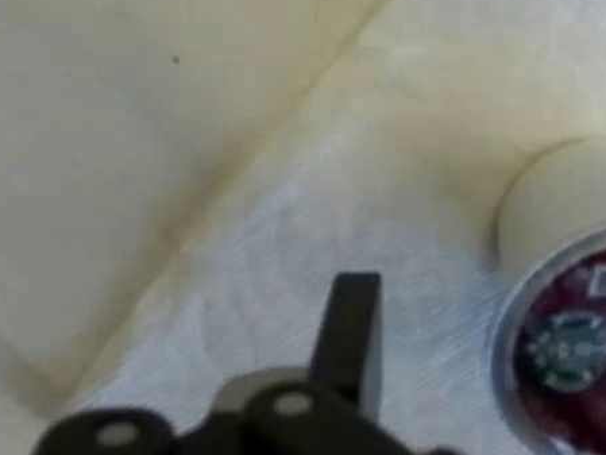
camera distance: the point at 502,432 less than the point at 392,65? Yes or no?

no

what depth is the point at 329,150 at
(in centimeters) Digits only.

19

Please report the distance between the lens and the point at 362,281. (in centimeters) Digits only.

16

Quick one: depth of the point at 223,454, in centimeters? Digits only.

12

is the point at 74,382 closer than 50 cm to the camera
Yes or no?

yes

